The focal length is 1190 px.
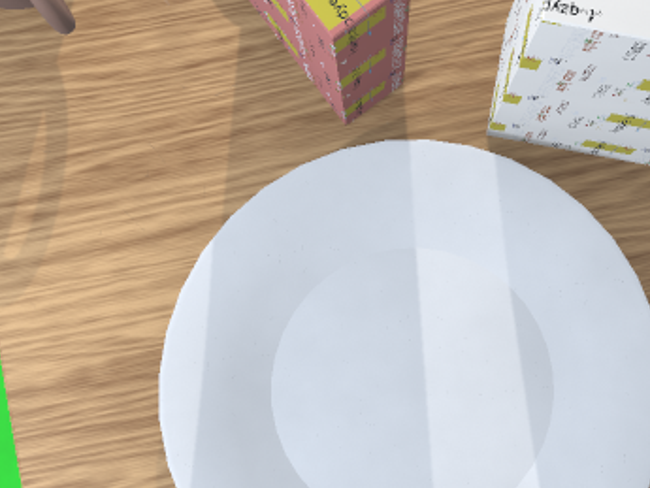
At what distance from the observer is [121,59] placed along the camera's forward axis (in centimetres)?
62.9

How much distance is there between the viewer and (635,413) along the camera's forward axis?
0.58 metres

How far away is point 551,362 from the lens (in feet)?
1.97

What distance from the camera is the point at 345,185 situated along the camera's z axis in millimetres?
600

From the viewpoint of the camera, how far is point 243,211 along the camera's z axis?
59.6 cm

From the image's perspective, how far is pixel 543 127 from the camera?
570mm

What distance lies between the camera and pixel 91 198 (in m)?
0.62

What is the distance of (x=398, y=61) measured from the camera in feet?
1.85
